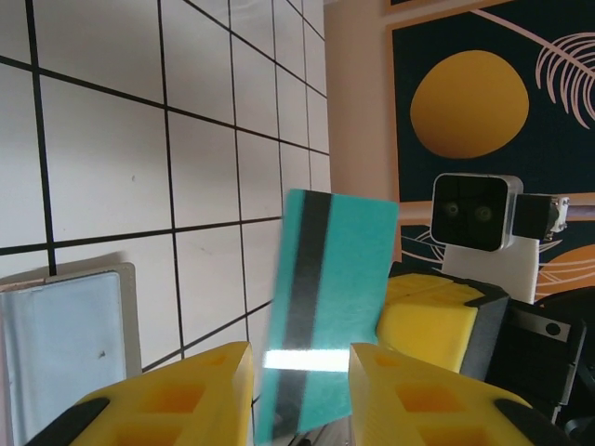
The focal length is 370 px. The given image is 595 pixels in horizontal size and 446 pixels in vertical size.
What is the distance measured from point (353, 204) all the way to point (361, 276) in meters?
0.03

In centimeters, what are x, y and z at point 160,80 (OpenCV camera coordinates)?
(-10.7, -11.5, 28.9)

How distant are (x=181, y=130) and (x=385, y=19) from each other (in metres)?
0.52

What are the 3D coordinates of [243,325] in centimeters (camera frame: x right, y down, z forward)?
(-5.6, 10.7, 39.0)

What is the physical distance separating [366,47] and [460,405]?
0.71m

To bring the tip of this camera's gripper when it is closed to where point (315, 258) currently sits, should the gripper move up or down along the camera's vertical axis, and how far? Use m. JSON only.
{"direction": "up", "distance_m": 0.022}

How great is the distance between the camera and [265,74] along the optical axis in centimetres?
44.4

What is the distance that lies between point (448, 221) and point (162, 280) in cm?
21.2

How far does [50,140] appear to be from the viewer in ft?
0.69

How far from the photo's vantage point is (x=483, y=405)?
0.06 m

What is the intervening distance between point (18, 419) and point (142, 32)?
26.0 centimetres

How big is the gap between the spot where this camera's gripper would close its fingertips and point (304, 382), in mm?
46

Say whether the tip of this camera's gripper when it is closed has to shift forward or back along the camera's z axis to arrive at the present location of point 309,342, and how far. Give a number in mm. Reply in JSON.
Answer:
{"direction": "forward", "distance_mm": 40}

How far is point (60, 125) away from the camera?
0.712 ft

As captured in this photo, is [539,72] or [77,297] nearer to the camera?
[77,297]

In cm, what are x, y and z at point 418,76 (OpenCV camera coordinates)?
(21.4, -25.8, 63.6)

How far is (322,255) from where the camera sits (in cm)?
13.3

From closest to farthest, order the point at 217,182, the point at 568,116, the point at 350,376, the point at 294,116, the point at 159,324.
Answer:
the point at 350,376 < the point at 159,324 < the point at 217,182 < the point at 294,116 < the point at 568,116

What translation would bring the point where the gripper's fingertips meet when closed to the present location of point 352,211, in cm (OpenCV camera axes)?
(1.9, -3.9, 4.0)

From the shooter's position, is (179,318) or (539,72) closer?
(179,318)

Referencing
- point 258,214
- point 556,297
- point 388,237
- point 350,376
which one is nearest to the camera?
point 350,376

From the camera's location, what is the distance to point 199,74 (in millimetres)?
333

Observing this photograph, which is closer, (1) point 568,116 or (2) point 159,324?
(2) point 159,324

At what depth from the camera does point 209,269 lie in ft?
1.12

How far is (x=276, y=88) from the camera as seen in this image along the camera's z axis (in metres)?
0.47

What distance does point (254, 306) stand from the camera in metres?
0.41

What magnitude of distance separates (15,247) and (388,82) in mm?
619
